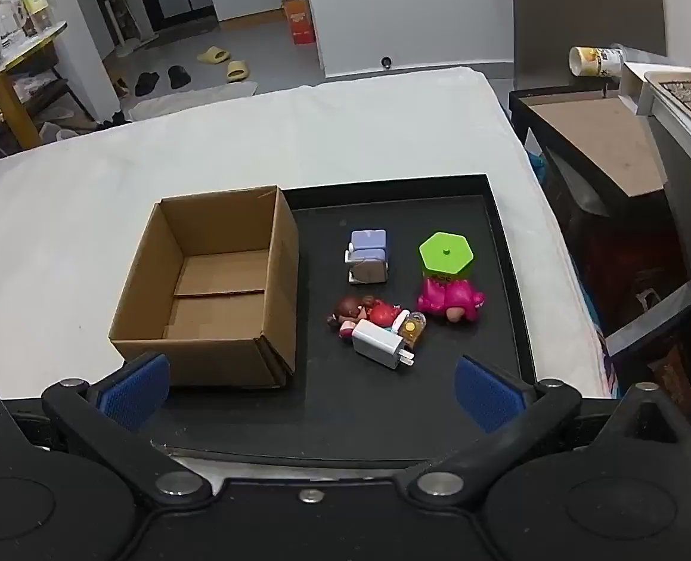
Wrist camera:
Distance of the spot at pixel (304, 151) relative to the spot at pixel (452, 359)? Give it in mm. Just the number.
420

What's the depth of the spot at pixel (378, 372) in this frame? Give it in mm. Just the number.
425

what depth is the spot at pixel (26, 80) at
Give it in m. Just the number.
1.402

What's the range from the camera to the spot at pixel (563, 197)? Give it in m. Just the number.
0.605

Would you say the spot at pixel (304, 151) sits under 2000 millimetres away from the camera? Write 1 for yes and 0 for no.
1

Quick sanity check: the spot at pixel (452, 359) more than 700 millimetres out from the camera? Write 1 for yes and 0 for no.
0

